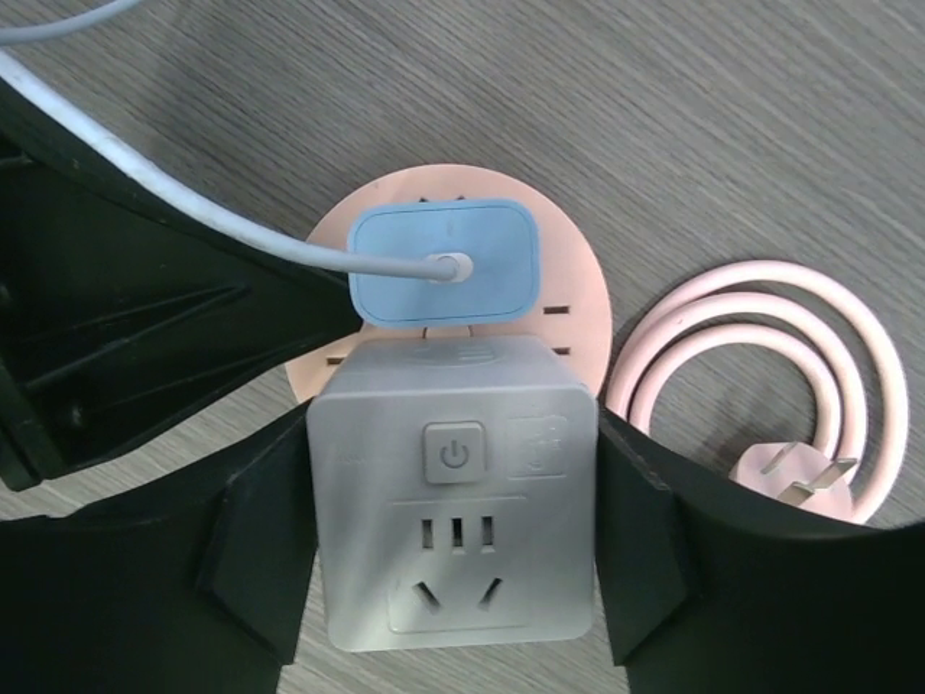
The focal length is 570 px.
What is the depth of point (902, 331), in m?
0.20
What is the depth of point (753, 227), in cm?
19.7
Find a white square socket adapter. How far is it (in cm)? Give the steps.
Location: (451, 444)
Opposite edges: (315, 499), (595, 483)
Size in pixels = sqrt((595 - 315)^2 + (499 - 483)^2) = 280 px
Real size ≈ 5.6 cm
Distance = focal length * real size / size in pixels = 570 * 5.6 / 280 = 11.4 cm
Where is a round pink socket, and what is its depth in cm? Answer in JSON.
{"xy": [570, 317], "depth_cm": 16.9}
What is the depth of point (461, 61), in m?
0.18
